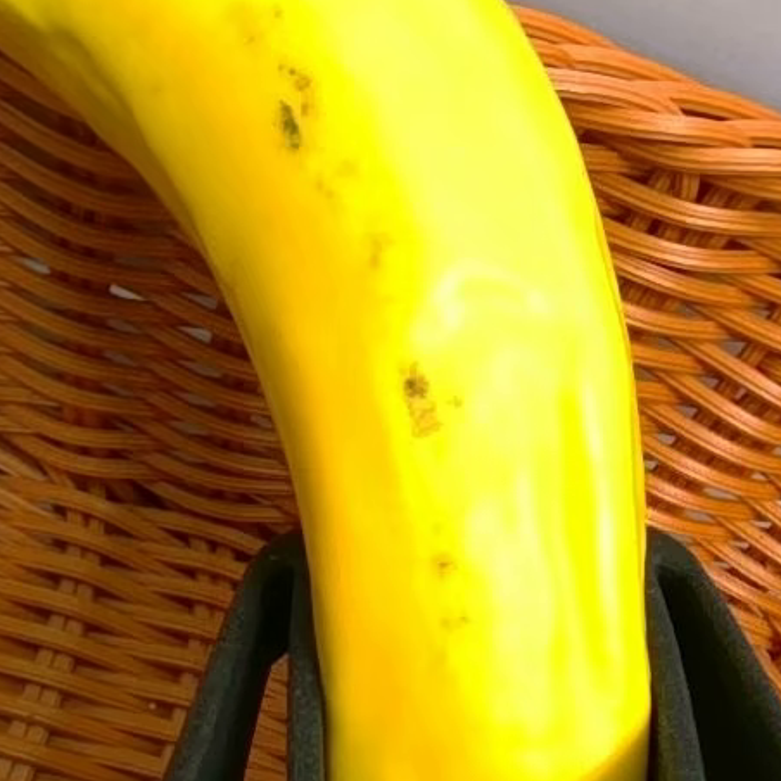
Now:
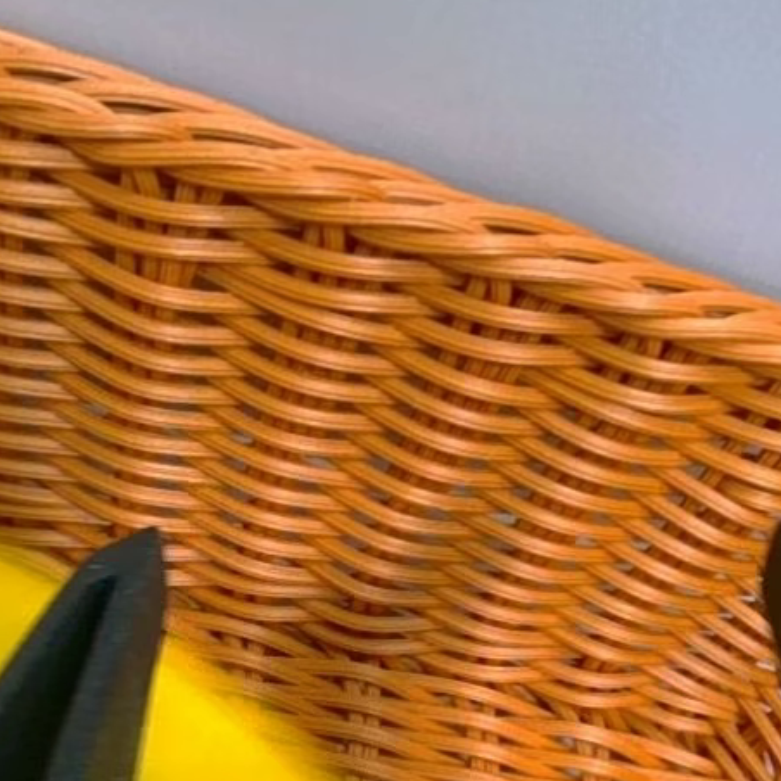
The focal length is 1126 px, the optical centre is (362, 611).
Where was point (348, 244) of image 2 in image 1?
hidden
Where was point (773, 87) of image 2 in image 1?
out of view
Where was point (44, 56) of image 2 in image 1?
out of view
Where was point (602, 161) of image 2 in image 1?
out of view
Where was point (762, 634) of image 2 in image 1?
out of view
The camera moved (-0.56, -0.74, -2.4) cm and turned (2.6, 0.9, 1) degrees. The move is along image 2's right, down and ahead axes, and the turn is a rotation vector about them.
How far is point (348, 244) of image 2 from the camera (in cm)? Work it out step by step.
Match in image 1: hidden, so can't triangulate
Estimated depth ≈ 15.1 cm
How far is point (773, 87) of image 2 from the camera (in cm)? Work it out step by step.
Match in image 1: out of view, so can't triangulate
Estimated depth ≈ 14.4 cm
